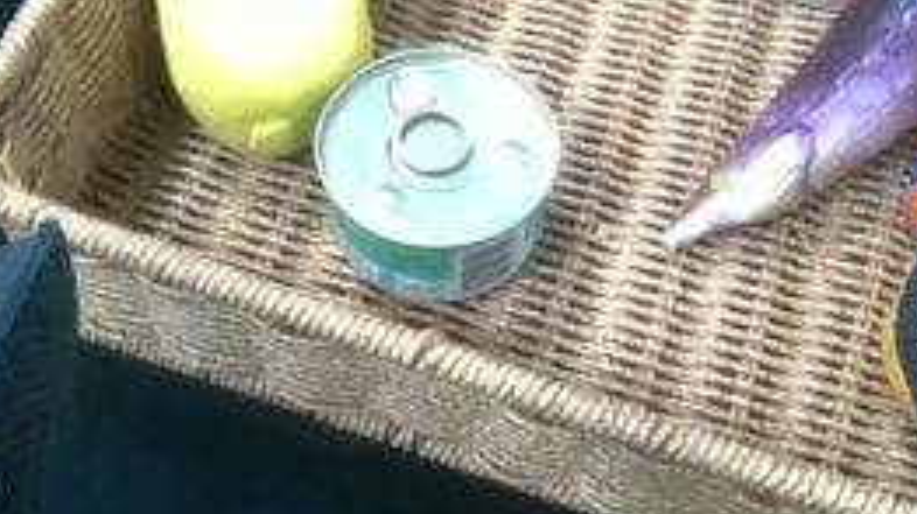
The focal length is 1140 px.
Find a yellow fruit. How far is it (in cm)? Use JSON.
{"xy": [264, 8], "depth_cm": 31.5}
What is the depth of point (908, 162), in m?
0.356
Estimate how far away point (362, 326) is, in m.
0.260
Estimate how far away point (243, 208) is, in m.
0.349
